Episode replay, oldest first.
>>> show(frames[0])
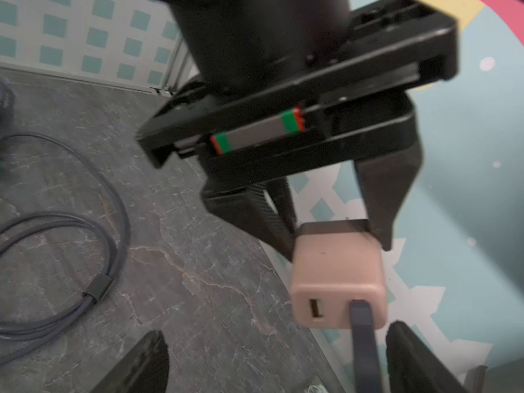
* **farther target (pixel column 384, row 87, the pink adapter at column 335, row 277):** the pink adapter at column 335, row 277
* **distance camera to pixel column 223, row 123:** 8.9 cm
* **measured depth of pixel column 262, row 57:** 7.9 cm
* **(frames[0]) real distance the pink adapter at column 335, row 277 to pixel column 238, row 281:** 26.9 cm
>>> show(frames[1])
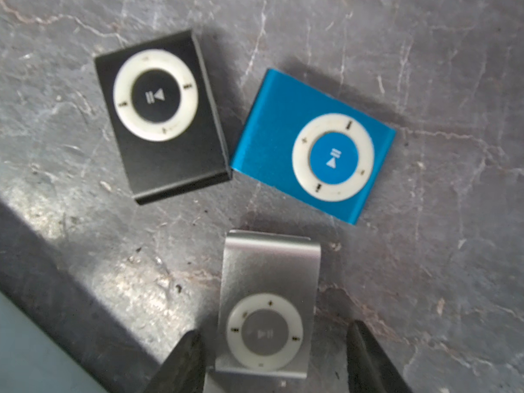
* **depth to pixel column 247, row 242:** 8.8 cm
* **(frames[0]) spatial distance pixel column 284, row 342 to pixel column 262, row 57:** 33.8 cm
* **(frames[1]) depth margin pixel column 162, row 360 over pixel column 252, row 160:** 2.2 cm
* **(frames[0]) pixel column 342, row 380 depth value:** 38.4 cm
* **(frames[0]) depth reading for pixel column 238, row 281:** 37.4 cm
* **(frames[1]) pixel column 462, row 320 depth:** 9.7 cm
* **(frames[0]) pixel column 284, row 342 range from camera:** 35.2 cm
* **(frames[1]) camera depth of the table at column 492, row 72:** 8.6 cm
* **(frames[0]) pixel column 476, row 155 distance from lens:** 28.1 cm
